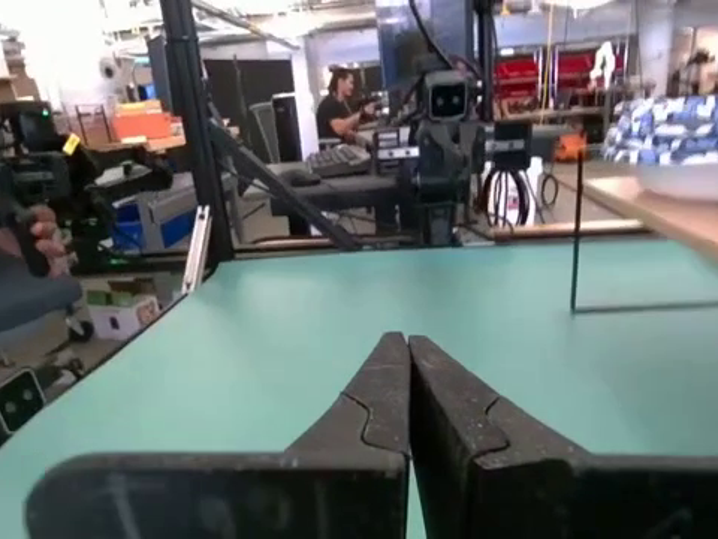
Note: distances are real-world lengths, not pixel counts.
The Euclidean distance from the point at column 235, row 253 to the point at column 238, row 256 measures 0.8 cm.
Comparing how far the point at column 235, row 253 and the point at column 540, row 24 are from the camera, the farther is the point at column 540, row 24.
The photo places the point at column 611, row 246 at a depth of 75.4 cm.
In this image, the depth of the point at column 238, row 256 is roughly 87.3 cm.
